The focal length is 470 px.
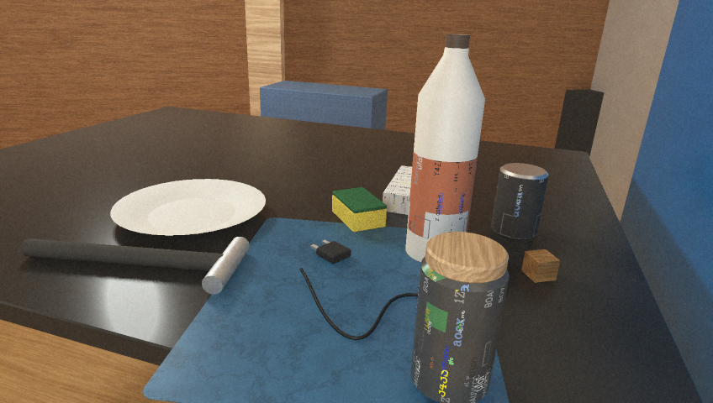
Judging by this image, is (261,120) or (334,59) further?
(334,59)

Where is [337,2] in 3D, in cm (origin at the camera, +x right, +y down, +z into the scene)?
(-10.8, -113.1, 270.1)

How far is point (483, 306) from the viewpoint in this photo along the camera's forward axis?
1.286ft

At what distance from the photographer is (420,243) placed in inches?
26.69

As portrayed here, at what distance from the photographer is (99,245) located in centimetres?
64.7

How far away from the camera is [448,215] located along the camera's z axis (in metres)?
0.65

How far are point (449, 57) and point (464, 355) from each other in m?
0.37

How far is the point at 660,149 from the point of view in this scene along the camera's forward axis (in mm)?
1088

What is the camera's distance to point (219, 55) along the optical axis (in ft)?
8.66

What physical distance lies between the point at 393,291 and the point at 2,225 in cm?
62.9

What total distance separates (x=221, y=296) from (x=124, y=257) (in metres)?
0.16

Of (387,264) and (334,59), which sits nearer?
(387,264)

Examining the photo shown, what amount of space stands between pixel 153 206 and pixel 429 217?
486 millimetres

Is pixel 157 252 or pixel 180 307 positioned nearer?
pixel 180 307

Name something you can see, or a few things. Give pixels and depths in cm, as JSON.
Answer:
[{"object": "charger", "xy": [332, 251], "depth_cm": 68.0}, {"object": "hammer", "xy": [147, 257], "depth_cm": 63.5}, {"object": "block", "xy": [541, 265], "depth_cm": 63.6}]

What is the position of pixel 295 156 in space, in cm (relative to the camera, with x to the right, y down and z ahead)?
(-14.8, -10.9, 115.4)

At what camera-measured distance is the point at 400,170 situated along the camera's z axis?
0.96 meters

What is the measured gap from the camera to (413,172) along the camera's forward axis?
66.6cm
